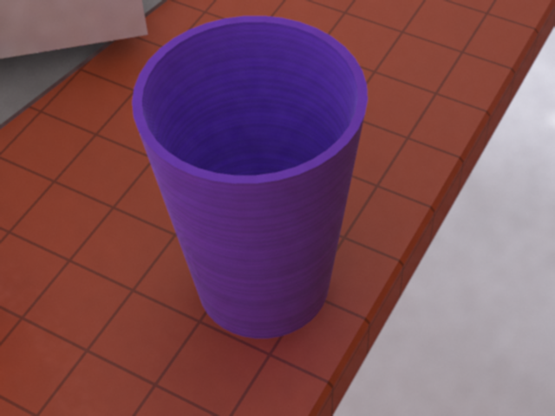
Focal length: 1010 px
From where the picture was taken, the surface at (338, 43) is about 12.8 inches away.
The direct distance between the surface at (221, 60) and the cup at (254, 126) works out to 1.3 inches.
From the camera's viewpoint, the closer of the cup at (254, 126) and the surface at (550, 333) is the cup at (254, 126).
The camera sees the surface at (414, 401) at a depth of 51.3 inches.
